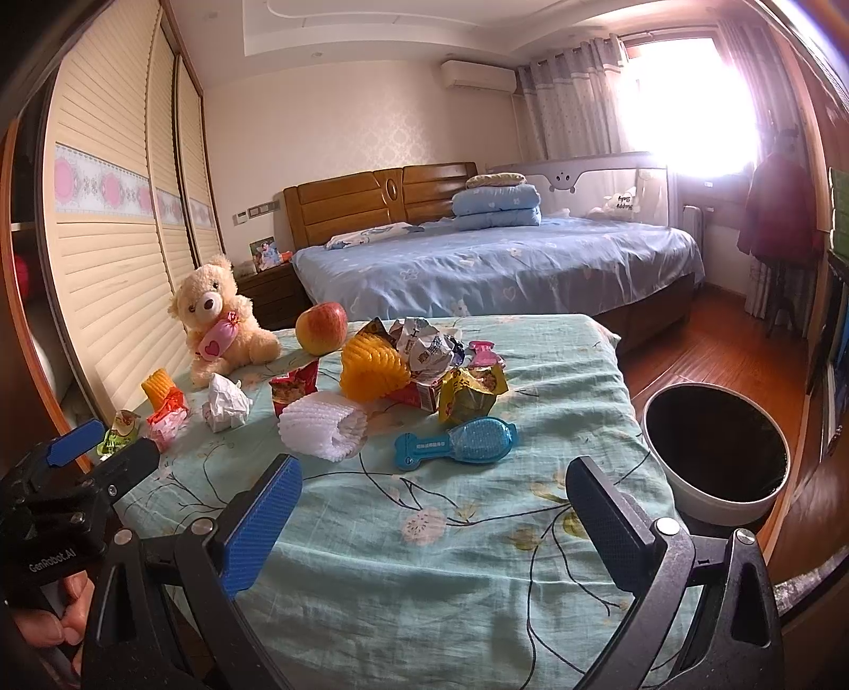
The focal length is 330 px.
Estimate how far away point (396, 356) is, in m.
0.32
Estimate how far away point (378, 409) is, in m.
0.35
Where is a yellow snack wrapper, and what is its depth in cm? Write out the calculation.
Location: (470, 391)
Endpoints: (439, 397), (503, 393)
Size in the image = sqrt((503 - 439)^2 + (397 - 393)^2) = 64 px
True size ≈ 6.0 cm
Depth = focal length * true size / size in the image = 330 * 6.0 / 64 = 30.9 cm
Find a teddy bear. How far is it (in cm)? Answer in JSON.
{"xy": [225, 338], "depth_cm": 46.7}
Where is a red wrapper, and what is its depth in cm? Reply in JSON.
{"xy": [290, 386], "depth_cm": 35.9}
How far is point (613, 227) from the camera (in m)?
1.41
